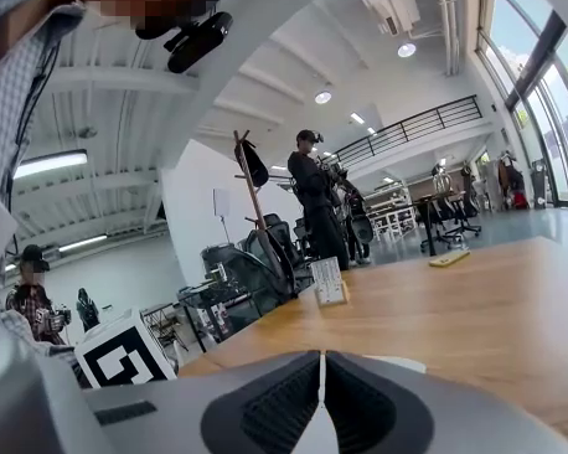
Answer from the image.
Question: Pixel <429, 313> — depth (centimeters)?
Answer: 27.7 centimeters

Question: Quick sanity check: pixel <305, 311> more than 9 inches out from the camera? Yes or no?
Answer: Yes

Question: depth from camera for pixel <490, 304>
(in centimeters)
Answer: 19.8 centimeters

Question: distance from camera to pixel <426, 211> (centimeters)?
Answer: 143.9 centimeters

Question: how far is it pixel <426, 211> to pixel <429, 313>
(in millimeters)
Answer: 1575 millimeters

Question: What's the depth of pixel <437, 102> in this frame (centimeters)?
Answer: 396.0 centimeters

